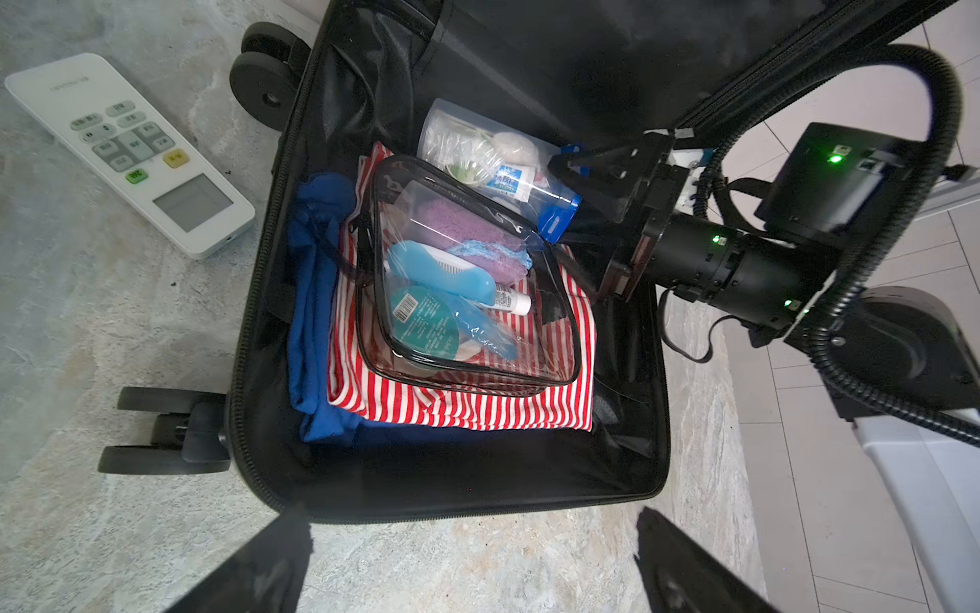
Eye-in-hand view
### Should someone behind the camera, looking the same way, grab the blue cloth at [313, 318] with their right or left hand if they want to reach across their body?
right

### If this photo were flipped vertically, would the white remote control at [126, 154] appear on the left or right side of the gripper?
left

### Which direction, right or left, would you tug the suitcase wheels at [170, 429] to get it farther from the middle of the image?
left

